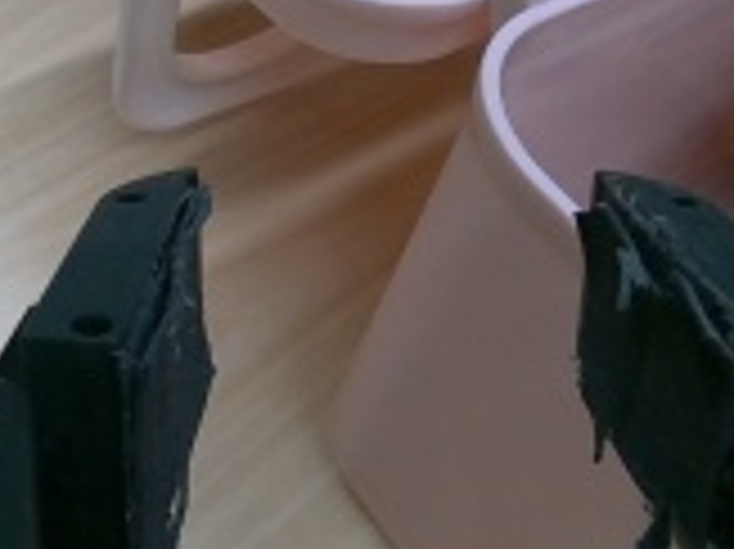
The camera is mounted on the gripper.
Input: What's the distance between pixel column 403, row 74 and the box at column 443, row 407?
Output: 165 mm
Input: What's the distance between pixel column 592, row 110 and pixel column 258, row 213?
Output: 105 mm
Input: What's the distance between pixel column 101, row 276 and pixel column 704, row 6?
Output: 171 mm
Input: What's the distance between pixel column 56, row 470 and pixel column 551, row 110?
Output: 145 mm
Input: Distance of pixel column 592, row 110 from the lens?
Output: 215 mm
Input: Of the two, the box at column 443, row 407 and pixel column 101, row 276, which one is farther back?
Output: the box at column 443, row 407
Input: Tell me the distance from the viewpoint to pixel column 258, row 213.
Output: 280 mm
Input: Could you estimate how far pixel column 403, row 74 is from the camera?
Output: 328 mm
